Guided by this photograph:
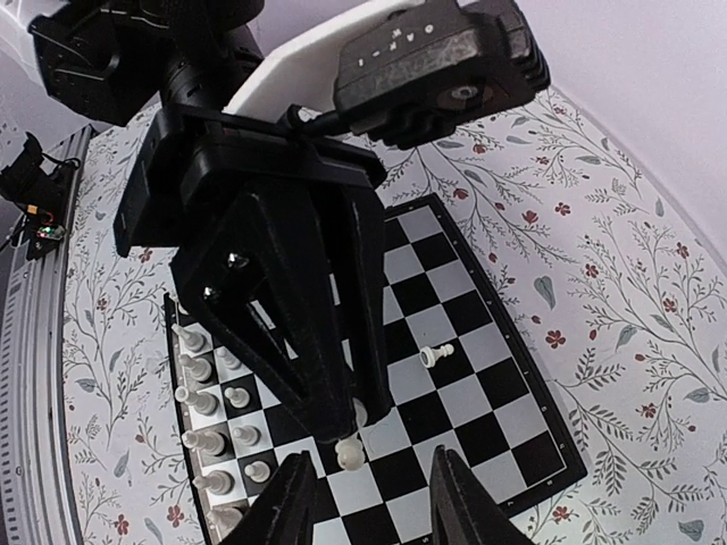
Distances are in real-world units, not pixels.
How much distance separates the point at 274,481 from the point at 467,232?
12.38 inches

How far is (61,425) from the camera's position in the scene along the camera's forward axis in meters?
0.296

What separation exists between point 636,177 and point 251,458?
484 millimetres

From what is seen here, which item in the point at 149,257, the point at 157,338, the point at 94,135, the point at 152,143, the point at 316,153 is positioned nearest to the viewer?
the point at 152,143

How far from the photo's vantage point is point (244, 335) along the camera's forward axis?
0.126 meters

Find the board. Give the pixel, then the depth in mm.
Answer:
[489, 410], 257 mm

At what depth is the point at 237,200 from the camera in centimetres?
10.3

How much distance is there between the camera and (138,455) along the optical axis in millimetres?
278

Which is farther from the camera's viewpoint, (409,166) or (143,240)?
(409,166)

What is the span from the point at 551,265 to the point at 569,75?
1.042 ft

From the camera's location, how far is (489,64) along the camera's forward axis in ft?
0.242

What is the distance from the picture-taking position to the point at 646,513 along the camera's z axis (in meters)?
0.205

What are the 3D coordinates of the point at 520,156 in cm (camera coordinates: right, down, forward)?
(17.5, -12.8, 40.0)

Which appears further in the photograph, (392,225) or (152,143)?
(392,225)

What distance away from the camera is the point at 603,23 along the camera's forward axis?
0.342 metres

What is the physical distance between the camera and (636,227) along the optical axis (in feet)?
1.098

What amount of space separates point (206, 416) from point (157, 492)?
91mm

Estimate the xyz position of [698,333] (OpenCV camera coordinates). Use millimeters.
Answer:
(314, 60, 269)
